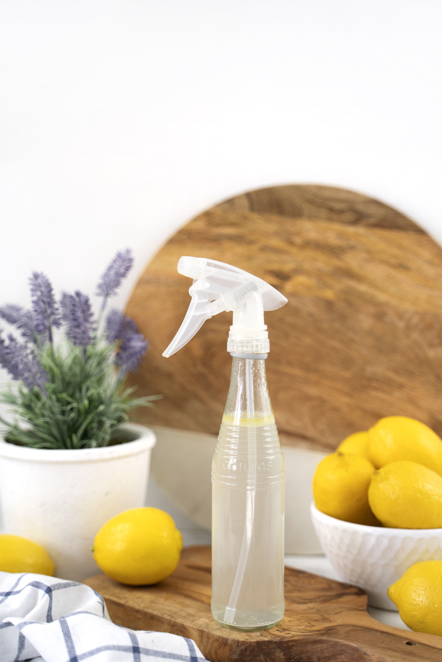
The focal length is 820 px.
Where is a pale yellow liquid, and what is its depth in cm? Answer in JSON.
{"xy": [265, 526], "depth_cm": 68.6}
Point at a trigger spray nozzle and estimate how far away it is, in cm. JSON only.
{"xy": [226, 297], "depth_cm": 68.3}
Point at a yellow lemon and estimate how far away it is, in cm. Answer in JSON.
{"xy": [138, 546], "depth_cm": 74.6}
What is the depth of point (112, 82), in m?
0.953
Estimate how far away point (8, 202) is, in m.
0.964
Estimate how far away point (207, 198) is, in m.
0.945
